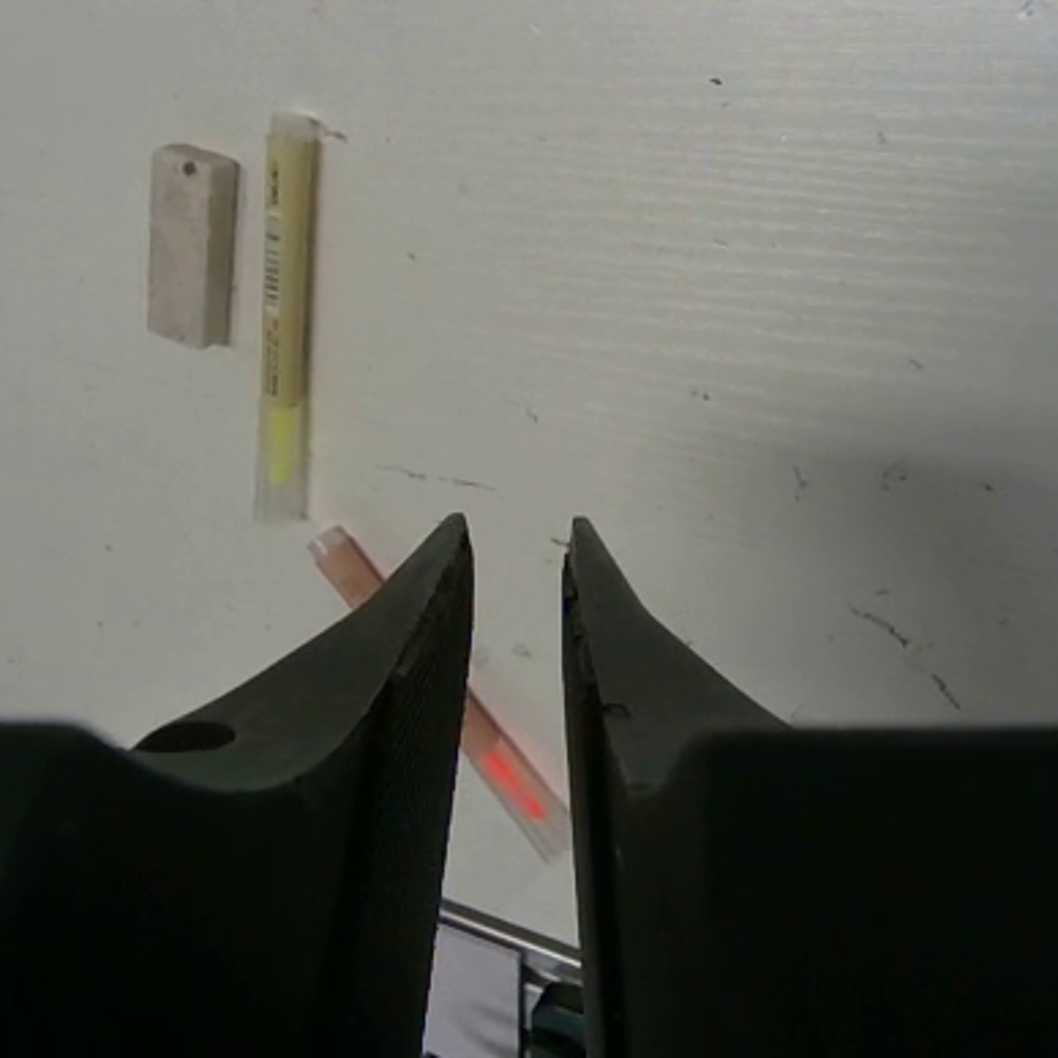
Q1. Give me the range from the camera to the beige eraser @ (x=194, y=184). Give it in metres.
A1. 0.286 metres

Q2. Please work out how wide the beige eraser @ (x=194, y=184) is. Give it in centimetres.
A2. 2.3 centimetres

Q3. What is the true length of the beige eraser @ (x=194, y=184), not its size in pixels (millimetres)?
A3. 56 millimetres

